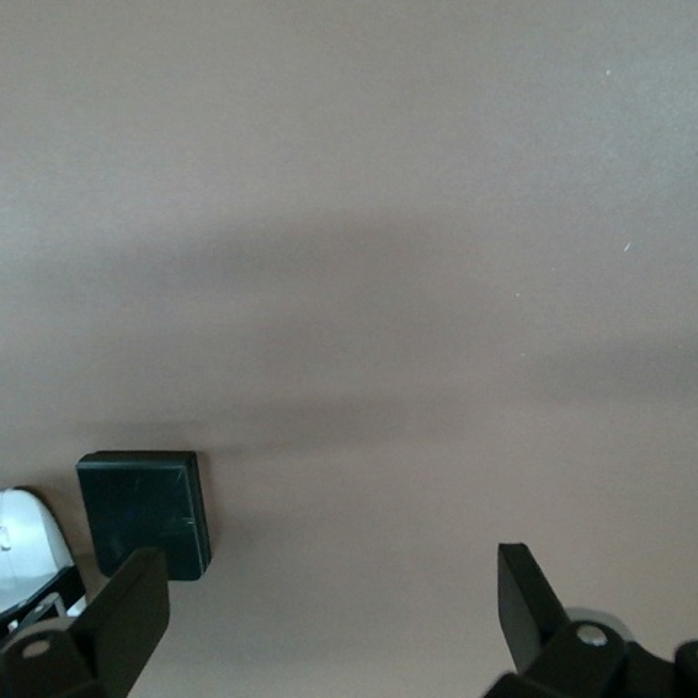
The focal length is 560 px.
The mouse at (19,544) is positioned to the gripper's left.
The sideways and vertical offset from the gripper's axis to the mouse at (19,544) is 21.3 centimetres left and 8.7 centimetres down.
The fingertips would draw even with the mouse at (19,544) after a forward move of 18.8 centimetres.
